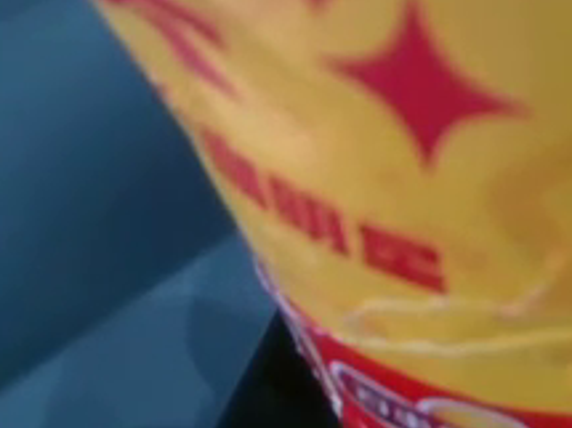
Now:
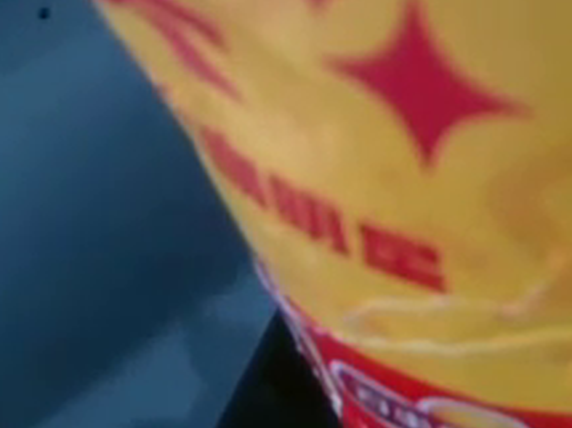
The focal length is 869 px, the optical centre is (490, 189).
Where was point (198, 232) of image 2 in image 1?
[200, 180]
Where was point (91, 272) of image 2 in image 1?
[89, 218]
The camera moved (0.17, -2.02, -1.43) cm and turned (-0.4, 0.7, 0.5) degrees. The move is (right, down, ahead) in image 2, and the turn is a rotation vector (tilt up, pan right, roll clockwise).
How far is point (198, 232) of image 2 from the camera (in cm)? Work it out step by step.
Match in image 1: (200, 180)
Lens distortion: small
With the camera's turn undone = (200, 180) rotated by (0.4, -0.7, -0.5) degrees = (188, 176)
Disparity in y = 176 − 232 = -56 px
Pixels from centre = 176 − 189 = -13 px
Depth = (focal length × move down − pixels from centre × move ahead) ÷ disparity = (869 × (-2.02) − (-13) × (-1.43)) ÷ (-56) = (-1755.38 − 18.59) ÷ (-56) = -1773.97 ÷ (-56) = 31.7 cm
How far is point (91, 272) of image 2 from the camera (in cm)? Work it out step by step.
Match in image 1: (89, 218)
Lens distortion: small
With the camera's turn undone = (89, 218) rotated by (0.4, -0.7, -0.5) degrees = (76, 216)
Disparity in y = 216 − 272 = -56 px
Pixels from centre = 216 − 189 = 27 px
Depth = (focal length × move down − pixels from centre × move ahead) ÷ disparity = (869 × (-2.02) − 27 × (-1.43)) ÷ (-56) = (-1755.38 − (-38.61)) ÷ (-56) = -1716.77 ÷ (-56) = 30.7 cm
